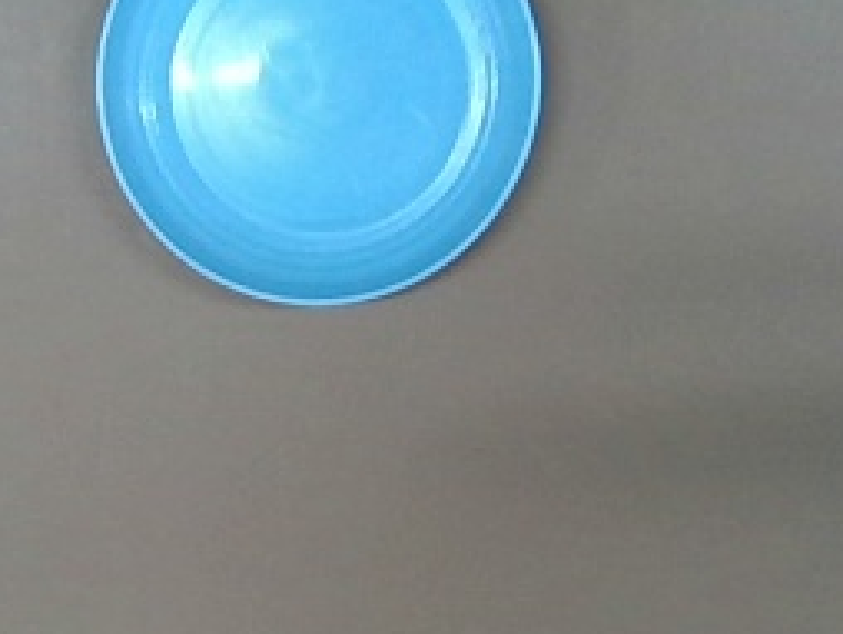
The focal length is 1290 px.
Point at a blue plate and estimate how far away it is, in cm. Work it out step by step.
Pixel: (323, 44)
Endpoints: (97, 81), (539, 81)
Size in pixels = 539 - 97 = 442 px
Real size ≈ 19.9 cm
Distance = focal length × real size / size in pixels = 1290 × 19.9 / 442 = 58.1 cm
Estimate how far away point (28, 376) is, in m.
0.626
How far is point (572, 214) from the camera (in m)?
0.599
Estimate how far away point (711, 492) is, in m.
0.611
